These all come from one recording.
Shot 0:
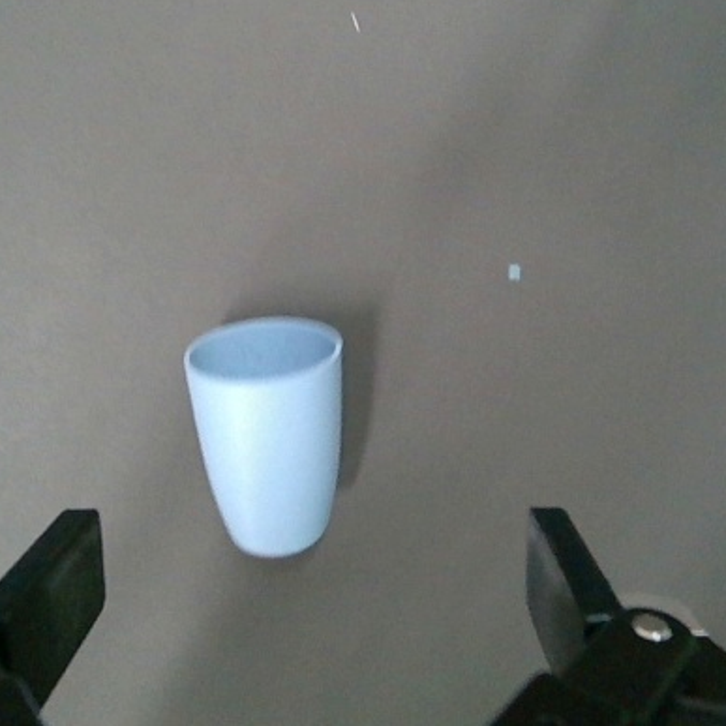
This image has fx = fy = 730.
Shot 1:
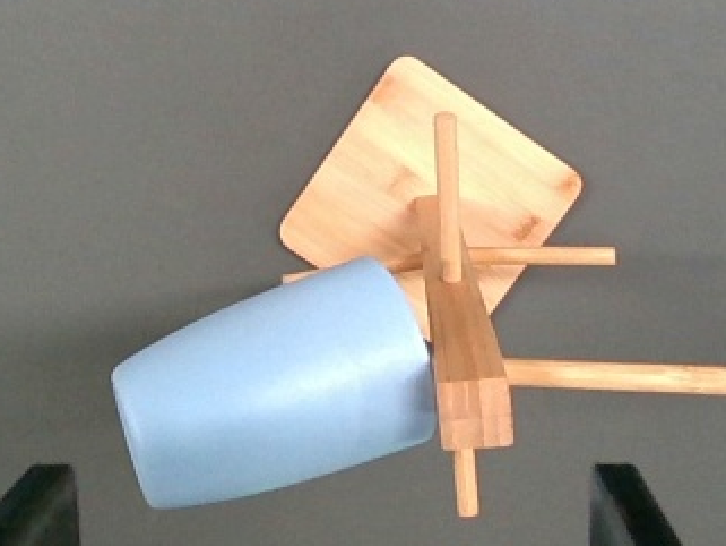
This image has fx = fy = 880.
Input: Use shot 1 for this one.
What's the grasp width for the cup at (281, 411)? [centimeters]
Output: 7.1 cm
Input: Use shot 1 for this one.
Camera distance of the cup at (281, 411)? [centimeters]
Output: 30.7 cm
